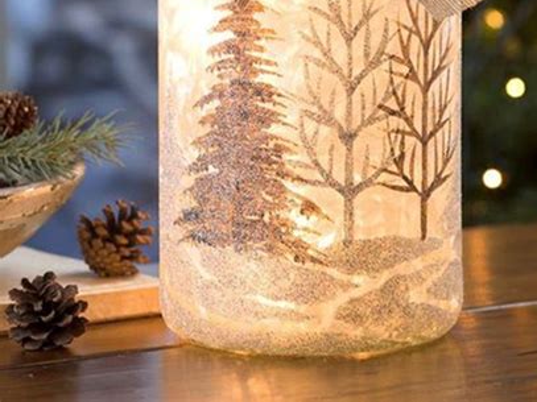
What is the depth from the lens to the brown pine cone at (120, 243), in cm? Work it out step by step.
Opposite edges: (118, 200), (118, 278)
Actual size across the view ≈ 3.6 cm
Size in the image = 278 - 200 = 78 px
Focal length ≈ 2880 px
Distance = focal length · actual size / size in the image = 2880 · 3.6 / 78 = 132.9 cm
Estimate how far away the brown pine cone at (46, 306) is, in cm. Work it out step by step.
Opposite edges: (5, 309), (87, 309)
Actual size across the view ≈ 3.4 cm
Size in the image = 87 - 5 = 82 px
Distance = focal length · actual size / size in the image = 2880 · 3.4 / 82 = 119.4 cm
